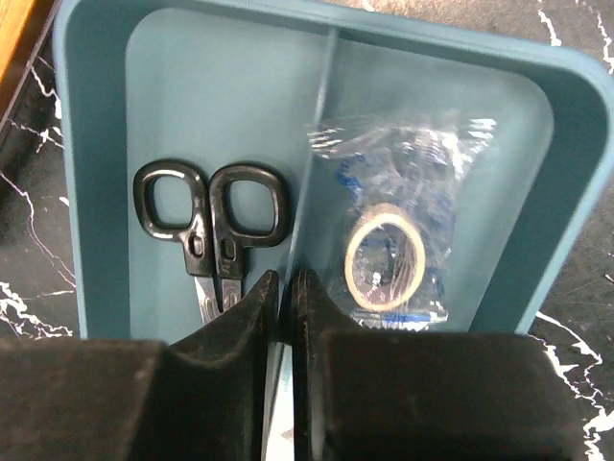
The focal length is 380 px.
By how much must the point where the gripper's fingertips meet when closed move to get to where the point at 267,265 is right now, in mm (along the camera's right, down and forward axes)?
(-8, -4, 3)

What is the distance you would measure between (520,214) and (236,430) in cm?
11.3

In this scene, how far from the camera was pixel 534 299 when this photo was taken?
11.9cm

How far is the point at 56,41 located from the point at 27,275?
119 millimetres

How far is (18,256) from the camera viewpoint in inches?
6.86

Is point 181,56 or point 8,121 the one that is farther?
point 8,121

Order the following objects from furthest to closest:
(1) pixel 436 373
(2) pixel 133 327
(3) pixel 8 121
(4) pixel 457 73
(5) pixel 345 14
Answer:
(2) pixel 133 327
(3) pixel 8 121
(4) pixel 457 73
(5) pixel 345 14
(1) pixel 436 373

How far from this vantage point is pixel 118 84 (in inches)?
5.05

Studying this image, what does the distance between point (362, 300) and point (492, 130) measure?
7.1cm

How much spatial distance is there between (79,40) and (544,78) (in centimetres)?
13.5

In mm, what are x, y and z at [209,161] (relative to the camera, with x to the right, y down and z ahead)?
(-36, -26, 138)

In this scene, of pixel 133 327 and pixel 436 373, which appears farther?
pixel 133 327

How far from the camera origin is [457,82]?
115 mm

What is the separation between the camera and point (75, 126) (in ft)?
0.387

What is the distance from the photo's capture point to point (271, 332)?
0.113 m

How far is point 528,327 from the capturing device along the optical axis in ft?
0.404

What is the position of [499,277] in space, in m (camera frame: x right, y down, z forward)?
(0.069, 0.016, 0.136)

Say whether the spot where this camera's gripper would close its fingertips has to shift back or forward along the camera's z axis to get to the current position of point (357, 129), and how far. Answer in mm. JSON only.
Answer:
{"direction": "back", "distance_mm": 25}

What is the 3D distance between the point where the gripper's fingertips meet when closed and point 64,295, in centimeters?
11.3

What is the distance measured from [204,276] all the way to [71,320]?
87 millimetres

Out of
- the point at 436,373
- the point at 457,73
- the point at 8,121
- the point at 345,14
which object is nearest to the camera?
the point at 436,373

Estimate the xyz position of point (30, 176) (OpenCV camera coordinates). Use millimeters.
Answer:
(-116, -24, 157)

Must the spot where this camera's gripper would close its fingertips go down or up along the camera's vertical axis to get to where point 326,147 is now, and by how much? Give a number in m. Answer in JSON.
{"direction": "up", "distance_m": 0.046}

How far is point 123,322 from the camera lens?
6.62 inches

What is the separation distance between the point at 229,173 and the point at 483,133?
8.6 centimetres

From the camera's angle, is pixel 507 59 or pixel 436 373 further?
pixel 507 59

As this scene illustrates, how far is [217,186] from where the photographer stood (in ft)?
0.449
